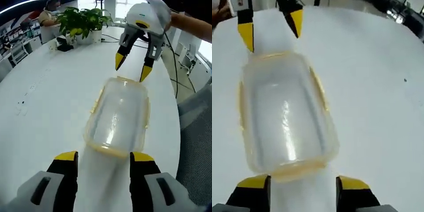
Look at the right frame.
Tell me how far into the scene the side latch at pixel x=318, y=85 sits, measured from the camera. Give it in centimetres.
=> Around 25.9 cm.
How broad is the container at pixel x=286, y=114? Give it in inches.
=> The container at pixel x=286, y=114: about 6.3 in.
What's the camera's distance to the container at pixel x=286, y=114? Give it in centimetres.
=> The depth is 23.1 cm.
